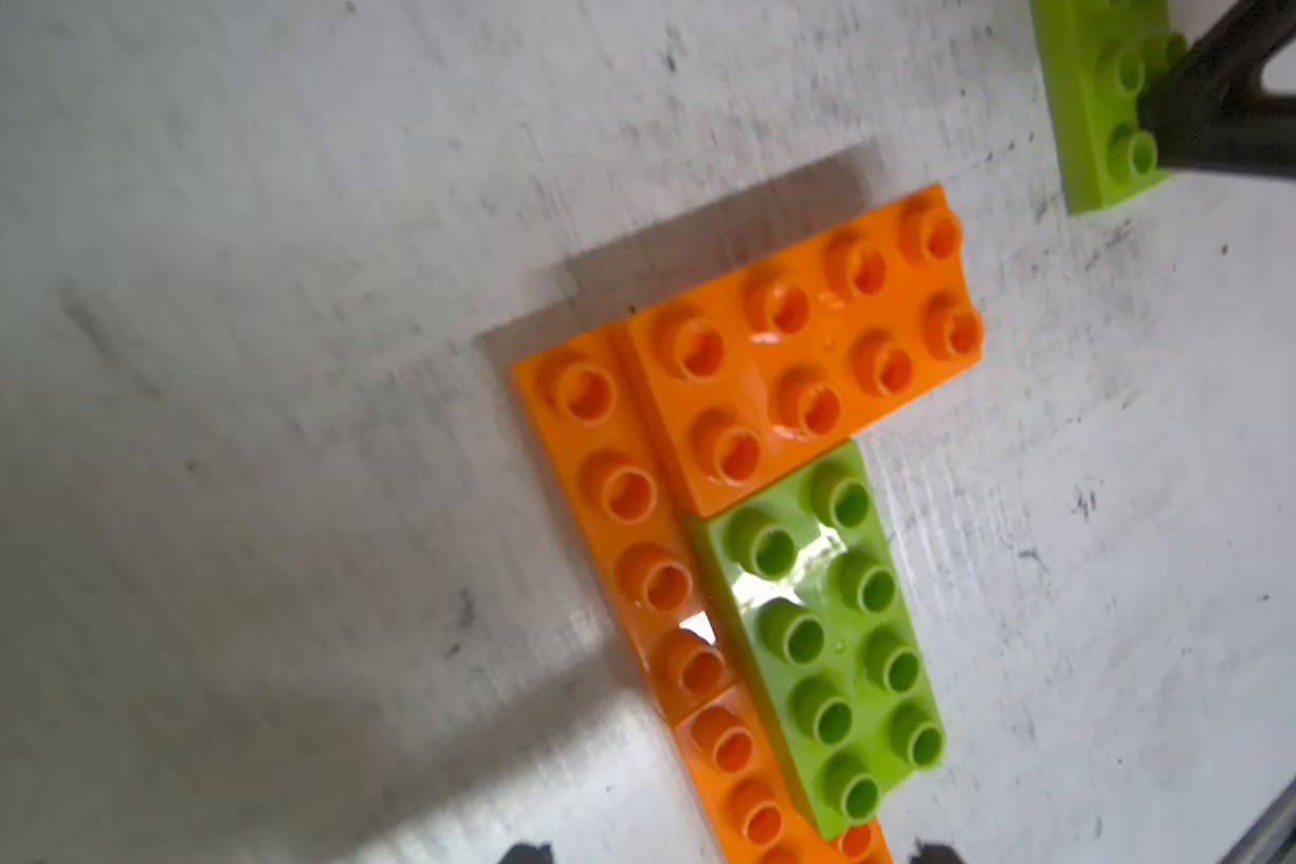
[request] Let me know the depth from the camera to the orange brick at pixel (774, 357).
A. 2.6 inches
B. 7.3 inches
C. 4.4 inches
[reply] C
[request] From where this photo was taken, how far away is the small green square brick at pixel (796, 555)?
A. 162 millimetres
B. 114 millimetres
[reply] B
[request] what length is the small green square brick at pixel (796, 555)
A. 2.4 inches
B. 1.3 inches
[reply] A
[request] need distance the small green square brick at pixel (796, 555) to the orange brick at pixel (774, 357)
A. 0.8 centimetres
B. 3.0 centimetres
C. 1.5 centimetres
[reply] B
